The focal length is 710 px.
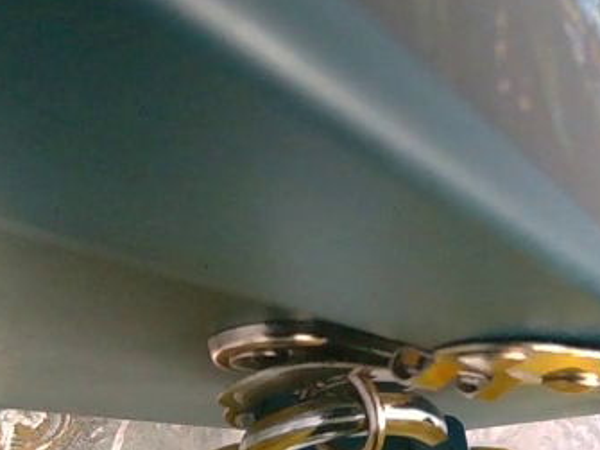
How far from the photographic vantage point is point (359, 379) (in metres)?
0.070

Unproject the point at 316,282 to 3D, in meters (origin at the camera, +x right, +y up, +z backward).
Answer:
(0.001, -0.004, -0.052)

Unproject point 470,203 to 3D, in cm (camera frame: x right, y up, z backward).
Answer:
(1.0, 0.1, -4.1)

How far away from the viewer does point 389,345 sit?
0.065 metres

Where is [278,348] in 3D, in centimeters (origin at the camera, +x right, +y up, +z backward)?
(-0.2, -1.1, -6.6)

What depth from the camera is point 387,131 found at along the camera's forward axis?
0.035 meters

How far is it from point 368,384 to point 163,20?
5.0 cm

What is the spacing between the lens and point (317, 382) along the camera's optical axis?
73 mm

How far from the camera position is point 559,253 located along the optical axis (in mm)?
48

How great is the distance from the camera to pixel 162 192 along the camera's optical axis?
0.040 m

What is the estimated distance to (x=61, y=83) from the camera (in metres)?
0.031

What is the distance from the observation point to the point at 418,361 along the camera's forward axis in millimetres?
67

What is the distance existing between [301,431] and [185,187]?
4.1 centimetres

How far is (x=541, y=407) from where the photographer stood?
105 mm

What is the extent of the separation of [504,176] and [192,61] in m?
0.021

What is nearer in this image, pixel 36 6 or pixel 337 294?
pixel 36 6

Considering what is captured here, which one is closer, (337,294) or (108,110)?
(108,110)

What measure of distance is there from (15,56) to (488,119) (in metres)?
0.026
